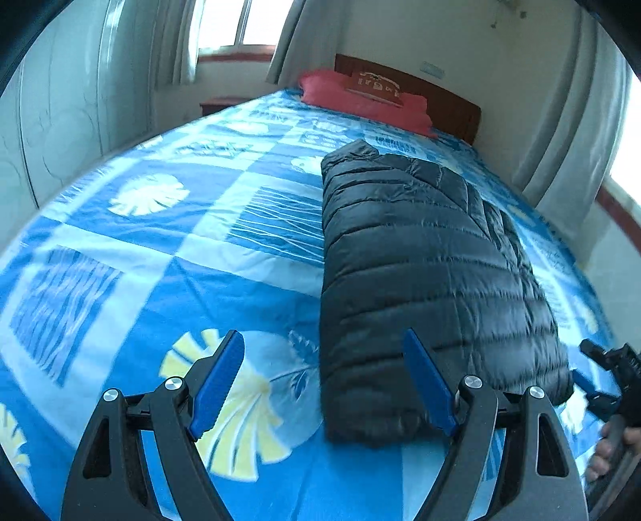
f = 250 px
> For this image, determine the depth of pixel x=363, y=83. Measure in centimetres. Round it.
113 cm
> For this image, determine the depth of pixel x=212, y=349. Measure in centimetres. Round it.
18 cm
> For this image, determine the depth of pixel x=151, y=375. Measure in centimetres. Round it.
15 cm
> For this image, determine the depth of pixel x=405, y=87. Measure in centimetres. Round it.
131 cm
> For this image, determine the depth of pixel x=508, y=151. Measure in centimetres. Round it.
99 cm
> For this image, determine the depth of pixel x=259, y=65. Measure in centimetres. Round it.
134 cm
